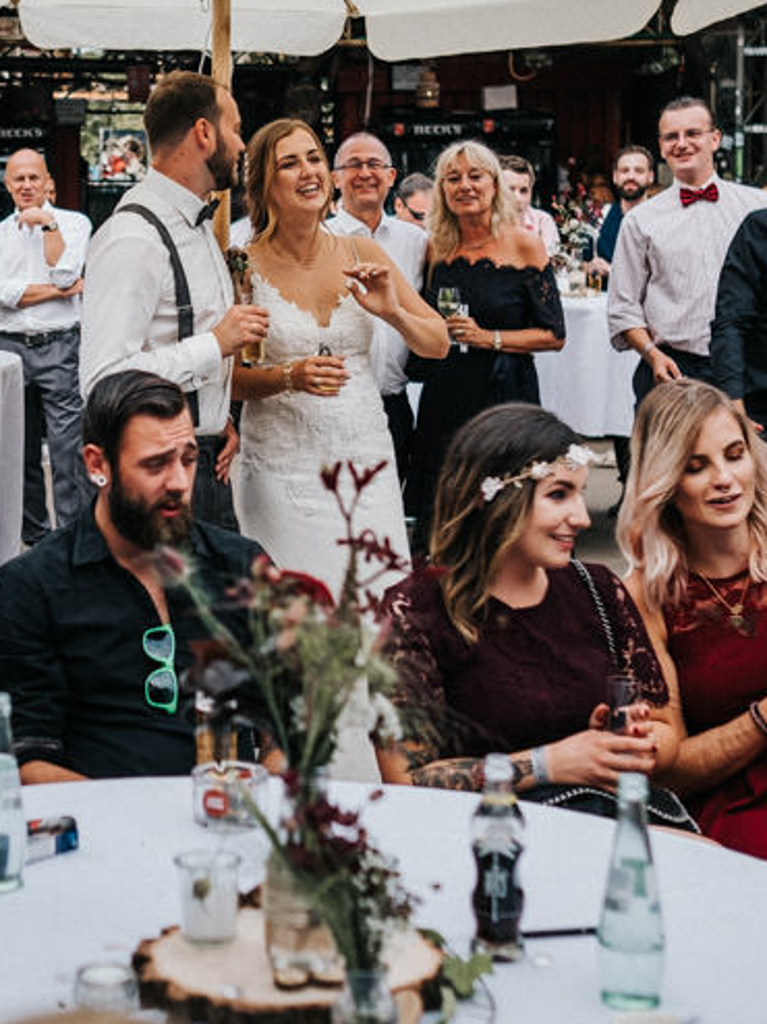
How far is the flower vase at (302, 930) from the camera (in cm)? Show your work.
Edge pixels: (273, 850), (308, 985)
Physical span ≈ 14.4 cm
Span in pixels = √((308 − 273)² + (985 − 850)²) = 139 px
Focal length ≈ 1700 px
Distance = focal length × physical span ÷ span in pixels = 1700 × 14.4 ÷ 139 = 176.1 cm
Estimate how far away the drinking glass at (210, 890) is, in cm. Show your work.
Edge pixels: (206, 847), (208, 944)
Physical span ≈ 10.5 cm
Span in pixels = √((208 − 206)² + (944 − 847)²) = 97 px
Distance = focal length × physical span ÷ span in pixels = 1700 × 10.5 ÷ 97 = 184.0 cm
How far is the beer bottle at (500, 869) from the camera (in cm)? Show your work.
Edge pixels: (499, 753), (498, 960)
Physical span ≈ 23.8 cm
Span in pixels = √((499 − 498)² + (960 − 753)²) = 207 px
Distance = focal length × physical span ÷ span in pixels = 1700 × 23.8 ÷ 207 = 195.5 cm
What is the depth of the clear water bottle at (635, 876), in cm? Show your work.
Edge pixels: (631, 772), (631, 1009)
Physical span ≈ 25.2 cm
Span in pixels = 1009 − 772 = 237 px
Distance = focal length × physical span ÷ span in pixels = 1700 × 25.2 ÷ 237 = 180.8 cm
